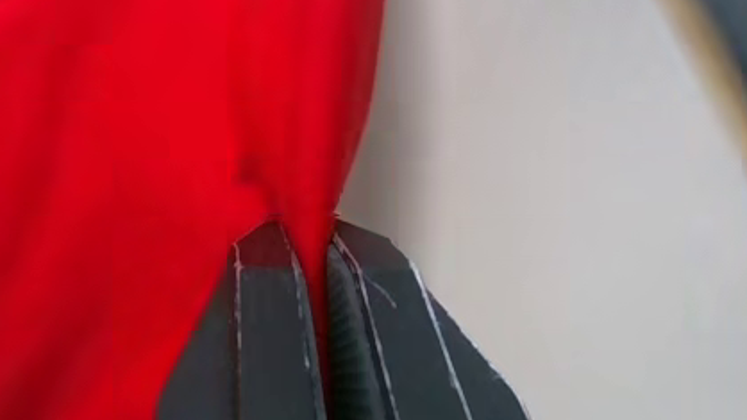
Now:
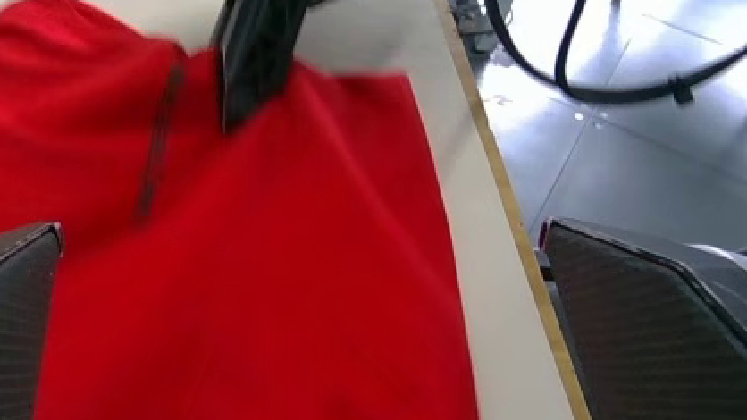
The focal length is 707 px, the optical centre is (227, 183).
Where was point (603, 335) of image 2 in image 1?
on the gripper
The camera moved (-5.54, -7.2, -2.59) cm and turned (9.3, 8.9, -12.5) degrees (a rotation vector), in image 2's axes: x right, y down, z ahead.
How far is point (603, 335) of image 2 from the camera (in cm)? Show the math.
Match in image 1: it moves with the camera, so can't triangulate
Depth ≈ 8.8 cm
